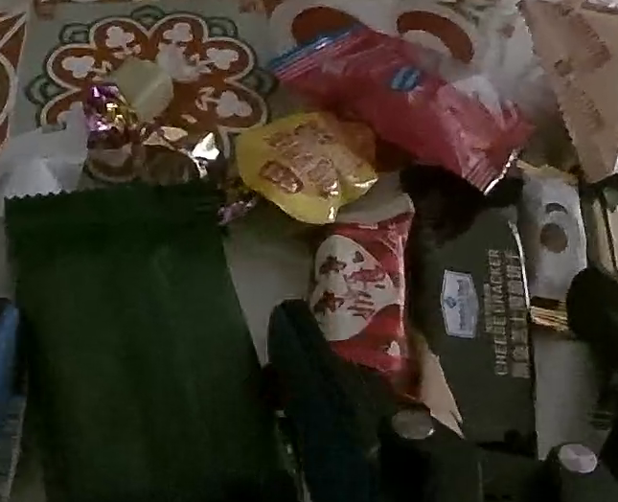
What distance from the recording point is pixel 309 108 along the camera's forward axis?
0.617 ft

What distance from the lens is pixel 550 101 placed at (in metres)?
0.21

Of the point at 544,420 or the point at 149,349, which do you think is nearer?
the point at 149,349

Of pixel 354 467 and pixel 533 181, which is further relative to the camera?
pixel 533 181

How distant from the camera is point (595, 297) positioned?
0.15 metres

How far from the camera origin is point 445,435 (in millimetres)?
81

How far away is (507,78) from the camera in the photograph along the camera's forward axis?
21.8 centimetres

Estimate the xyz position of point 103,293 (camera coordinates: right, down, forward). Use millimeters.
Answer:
(-41, 9, 115)

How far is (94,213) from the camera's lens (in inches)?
4.85

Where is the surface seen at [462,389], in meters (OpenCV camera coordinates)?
(0.038, 0.033, 0.136)

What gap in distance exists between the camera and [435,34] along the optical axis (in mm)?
224

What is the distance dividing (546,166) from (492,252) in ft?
0.16

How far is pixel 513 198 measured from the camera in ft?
0.56

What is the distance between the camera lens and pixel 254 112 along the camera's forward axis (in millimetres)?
182

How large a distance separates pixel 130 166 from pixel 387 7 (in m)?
0.14

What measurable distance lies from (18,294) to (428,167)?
0.392ft

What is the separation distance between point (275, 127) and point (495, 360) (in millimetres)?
86

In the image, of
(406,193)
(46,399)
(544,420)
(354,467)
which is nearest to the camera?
(354,467)

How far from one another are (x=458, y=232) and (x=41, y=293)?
10.9 cm

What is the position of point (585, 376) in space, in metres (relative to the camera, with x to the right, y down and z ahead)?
(0.081, 0.037, 0.154)

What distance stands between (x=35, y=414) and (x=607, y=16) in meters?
0.21

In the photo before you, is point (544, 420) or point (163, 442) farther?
point (544, 420)

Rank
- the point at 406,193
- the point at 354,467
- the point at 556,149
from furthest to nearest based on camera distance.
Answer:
the point at 556,149
the point at 406,193
the point at 354,467
